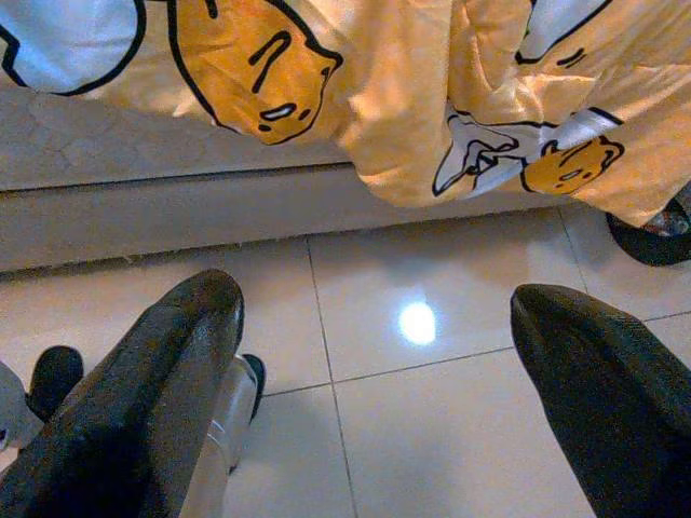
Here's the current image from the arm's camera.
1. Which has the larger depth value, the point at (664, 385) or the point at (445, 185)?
the point at (445, 185)
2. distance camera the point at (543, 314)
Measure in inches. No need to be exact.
about 4 inches
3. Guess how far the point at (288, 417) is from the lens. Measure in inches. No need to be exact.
about 27 inches
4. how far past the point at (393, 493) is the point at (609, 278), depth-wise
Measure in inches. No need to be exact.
about 7 inches
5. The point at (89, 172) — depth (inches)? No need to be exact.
about 18 inches
